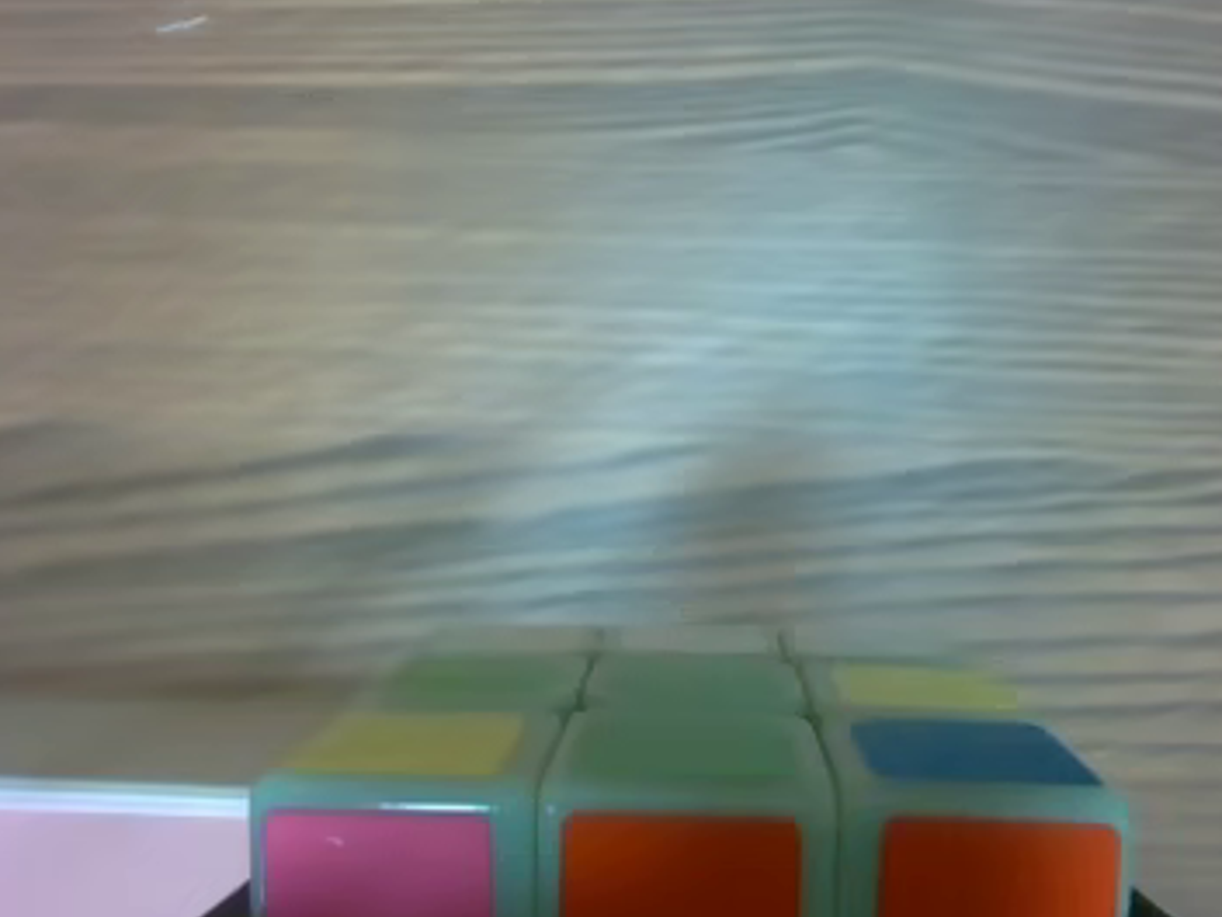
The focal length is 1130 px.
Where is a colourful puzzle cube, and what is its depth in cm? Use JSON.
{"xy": [980, 821], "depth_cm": 6.8}
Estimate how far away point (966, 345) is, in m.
0.295
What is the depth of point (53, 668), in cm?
31.4
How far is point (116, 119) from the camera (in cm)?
30.9
